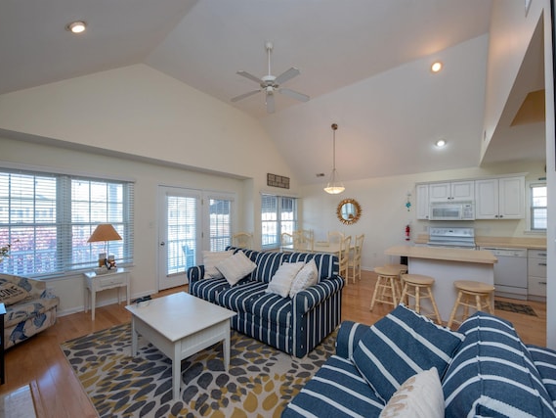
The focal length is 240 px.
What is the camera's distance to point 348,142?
5261mm

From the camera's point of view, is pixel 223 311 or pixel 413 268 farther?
pixel 413 268

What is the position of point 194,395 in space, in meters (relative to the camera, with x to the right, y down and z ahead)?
(-0.63, 1.43, 1.88)

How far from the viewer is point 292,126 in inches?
215

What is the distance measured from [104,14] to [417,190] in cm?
550

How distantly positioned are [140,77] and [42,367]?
3.71m

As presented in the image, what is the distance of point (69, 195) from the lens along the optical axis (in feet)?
11.8

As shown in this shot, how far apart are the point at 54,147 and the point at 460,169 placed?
7.00m

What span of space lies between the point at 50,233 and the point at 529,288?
7177 millimetres

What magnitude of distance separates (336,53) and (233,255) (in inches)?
126

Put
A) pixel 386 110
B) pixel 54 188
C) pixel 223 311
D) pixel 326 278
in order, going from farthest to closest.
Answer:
pixel 386 110 → pixel 54 188 → pixel 326 278 → pixel 223 311

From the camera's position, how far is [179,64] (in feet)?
12.1

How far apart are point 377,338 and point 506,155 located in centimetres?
440

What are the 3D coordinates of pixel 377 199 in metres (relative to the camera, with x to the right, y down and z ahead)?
(2.53, -0.25, 5.93)

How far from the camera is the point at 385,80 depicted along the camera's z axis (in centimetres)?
388

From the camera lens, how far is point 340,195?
6578mm

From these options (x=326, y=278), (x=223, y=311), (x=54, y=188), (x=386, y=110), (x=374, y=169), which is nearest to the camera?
(x=223, y=311)

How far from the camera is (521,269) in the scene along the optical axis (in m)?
3.68

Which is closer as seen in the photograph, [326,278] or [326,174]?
[326,278]

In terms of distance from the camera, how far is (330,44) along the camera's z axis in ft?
10.3

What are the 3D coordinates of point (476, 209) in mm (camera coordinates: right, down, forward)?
(3808, 18, 4396)

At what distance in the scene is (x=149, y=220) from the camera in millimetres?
4383

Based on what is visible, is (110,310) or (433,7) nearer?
(433,7)
